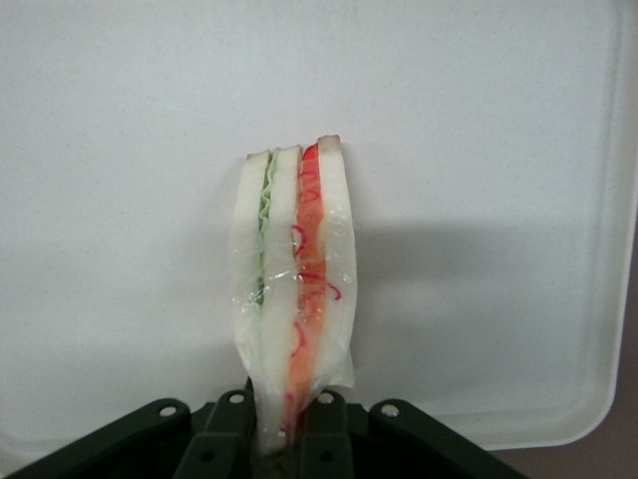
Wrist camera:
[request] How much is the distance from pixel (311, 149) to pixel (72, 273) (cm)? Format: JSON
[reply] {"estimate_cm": 14.9}
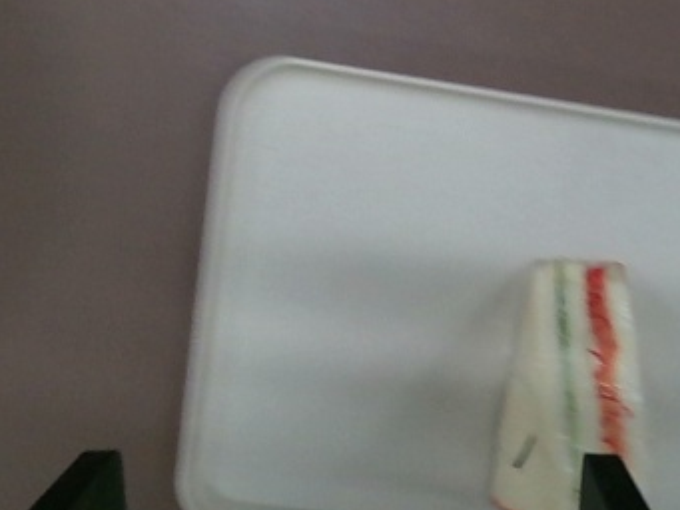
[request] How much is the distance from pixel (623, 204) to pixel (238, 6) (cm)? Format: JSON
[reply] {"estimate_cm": 22.6}
